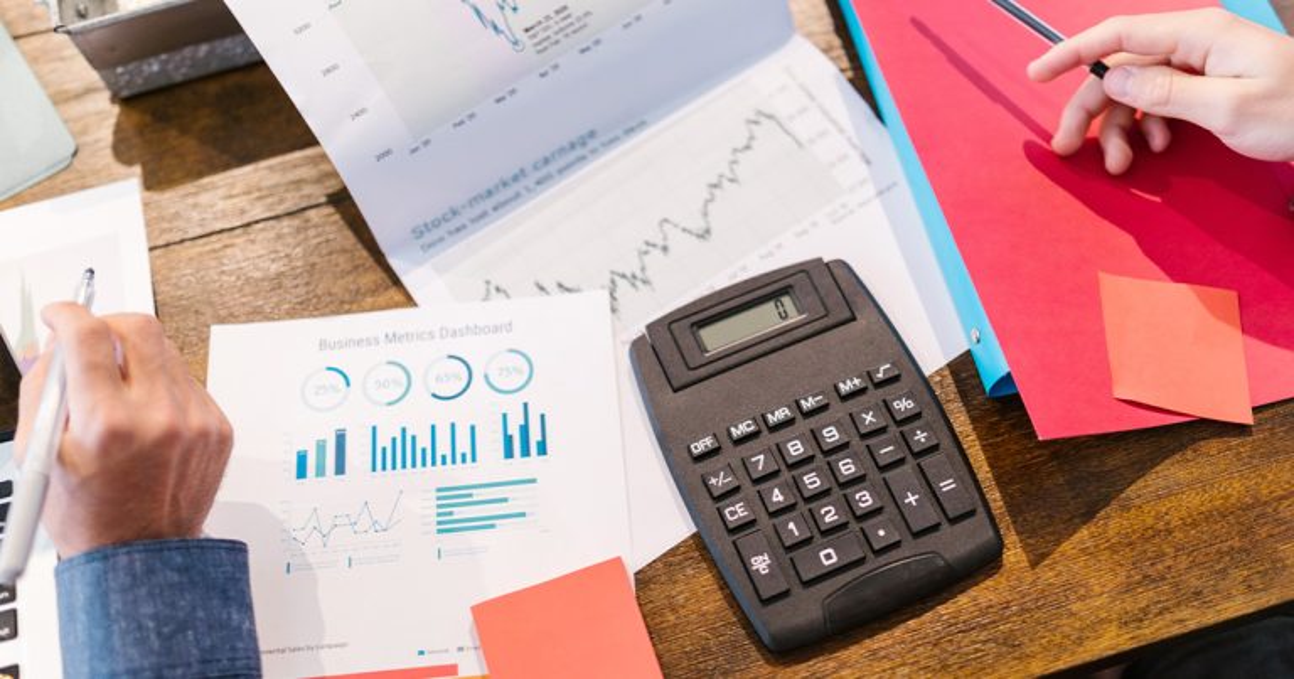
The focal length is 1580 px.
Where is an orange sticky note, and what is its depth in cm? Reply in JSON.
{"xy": [1176, 347], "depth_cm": 83.5}
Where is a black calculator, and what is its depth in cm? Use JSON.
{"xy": [811, 452], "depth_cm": 81.4}
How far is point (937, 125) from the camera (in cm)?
89.3
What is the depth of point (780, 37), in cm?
96.8
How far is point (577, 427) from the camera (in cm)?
84.9
